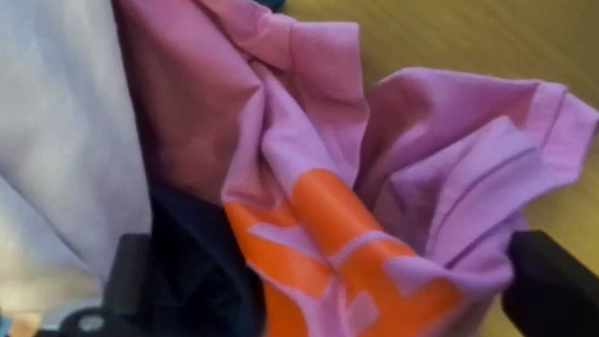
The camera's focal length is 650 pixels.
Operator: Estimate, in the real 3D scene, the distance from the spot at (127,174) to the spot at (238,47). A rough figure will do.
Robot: 6 centimetres
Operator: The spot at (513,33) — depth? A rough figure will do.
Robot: Close to 23 centimetres.
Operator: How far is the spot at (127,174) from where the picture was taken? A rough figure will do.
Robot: Roughly 19 centimetres.
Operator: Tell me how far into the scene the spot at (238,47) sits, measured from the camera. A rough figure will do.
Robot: The spot at (238,47) sits about 22 centimetres away.
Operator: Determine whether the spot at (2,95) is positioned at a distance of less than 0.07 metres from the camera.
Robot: No.
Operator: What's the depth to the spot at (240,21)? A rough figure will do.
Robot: It's 21 centimetres away.
